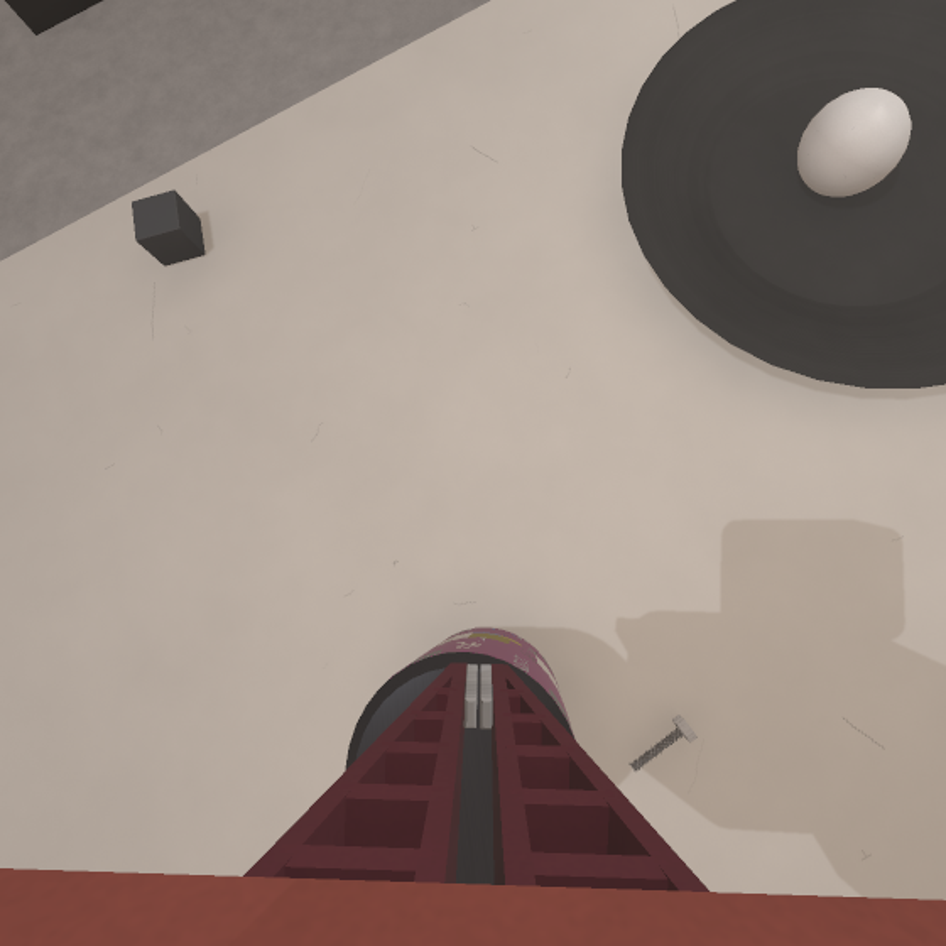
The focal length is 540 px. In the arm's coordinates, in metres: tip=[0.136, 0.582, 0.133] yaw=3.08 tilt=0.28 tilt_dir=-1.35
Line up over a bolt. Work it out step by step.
Bolt: pixel (666, 742)
Going straight down, the gripper lands at: (505, 623)
Error right in the picture ≈ 0.075 m
Error up in the picture ≈ -0.051 m
Picture right, in the arm's axes = (cos(yaw), sin(yaw)) = (cos(3.08), sin(3.08)) = (-0.998, 0.062)
Picture up, in the arm's axes = (-sin(yaw), cos(yaw)) = (-0.062, -0.998)
Move = error right × picture right + error up × picture up = 0.075 × (-0.998, 0.062) + (-0.051) × (-0.062, -0.998) = (-0.072, 0.056) m
Target = tip + move = (0.136, 0.582) + (-0.072, 0.056) = (0.064, 0.638) m
Length of the move = √((-0.072)² + 0.056²) = 0.091 m
Lined up before moving (within 0.02 m)? 0.091 ≥ 0.02, so no
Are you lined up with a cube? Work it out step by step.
Cube: pixel (168, 228)
Going straight down, the gripper lands at: (505, 623)
Error right in the picture ≈ -0.197 m
Error up in the picture ≈ 0.218 m
Picture right, in the arm's axes = (cos(yaw), sin(yaw)) = (cos(3.08), sin(3.08)) = (-0.998, 0.062)
Picture up, in the arm's axes = (-sin(yaw), cos(yaw)) = (-0.062, -0.998)
Move = error right × picture right + error up × picture up = -0.197 × (-0.998, 0.062) + 0.218 × (-0.062, -0.998) = (0.183, -0.230) m
Target = tip + move = (0.136, 0.582) + (0.183, -0.230) = (0.319, 0.352) m
Length of the move = √(0.183² + (-0.230)²) = 0.294 m
Lined up (within 0.02 m)? 0.294 ≥ 0.02, so no
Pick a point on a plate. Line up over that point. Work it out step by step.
Plate: pixel (755, 205)
Going straight down, the gripper lands at: (505, 623)
Error right in the picture ≈ 0.140 m
Error up in the picture ≈ 0.233 m
Picture right, in the arm's axes = (cos(yaw), sin(yaw)) = (cos(3.08), sin(3.08)) = (-0.998, 0.062)
Picture up, in the arm's axes = (-sin(yaw), cos(yaw)) = (-0.062, -0.998)
Move = error right × picture right + error up × picture up = 0.140 × (-0.998, 0.062) + 0.233 × (-0.062, -0.998) = (-0.154, -0.224) m
Target = tip + move = (0.136, 0.582) + (-0.154, -0.224) = (-0.018, 0.358) m
Length of the move = √((-0.154)² + (-0.224)²) = 0.272 m
Lined up before moving (within 0.02 m)? 0.272 ≥ 0.02, so no
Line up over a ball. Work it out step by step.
Ball: pixel (853, 142)
Going straight down, the gripper lands at: (505, 623)
Error right in the picture ≈ 0.170 m
Error up in the picture ≈ 0.234 m
Picture right, in the arm's axes = (cos(yaw), sin(yaw)) = (cos(3.08), sin(3.08)) = (-0.998, 0.062)
Picture up, in the arm's axes = (-sin(yaw), cos(yaw)) = (-0.062, -0.998)
Move = error right × picture right + error up × picture up = 0.170 × (-0.998, 0.062) + 0.234 × (-0.062, -0.998) = (-0.184, -0.223) m
Target = tip + move = (0.136, 0.582) + (-0.184, -0.223) = (-0.048, 0.359) m
Length of the move = √((-0.184)² + (-0.223)²) = 0.289 m
Lined up before moving (within 0.02 m)? 0.289 ≥ 0.02, so no
